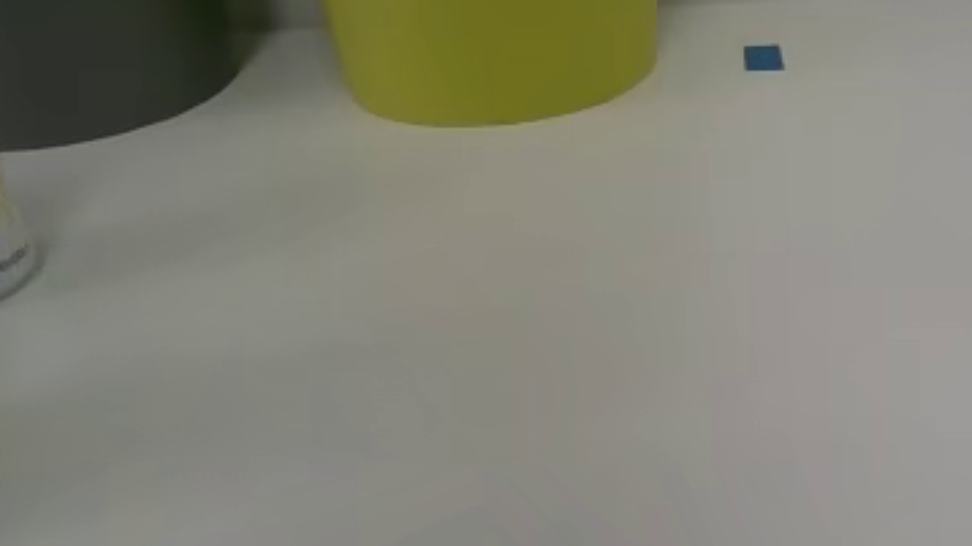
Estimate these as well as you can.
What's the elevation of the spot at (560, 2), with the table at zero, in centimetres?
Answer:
Roughly 5.3cm.
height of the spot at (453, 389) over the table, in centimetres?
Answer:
Roughly 0.0cm.
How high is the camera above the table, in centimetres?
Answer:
Roughly 18.3cm.
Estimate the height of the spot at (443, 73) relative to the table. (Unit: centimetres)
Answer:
Roughly 2.7cm.
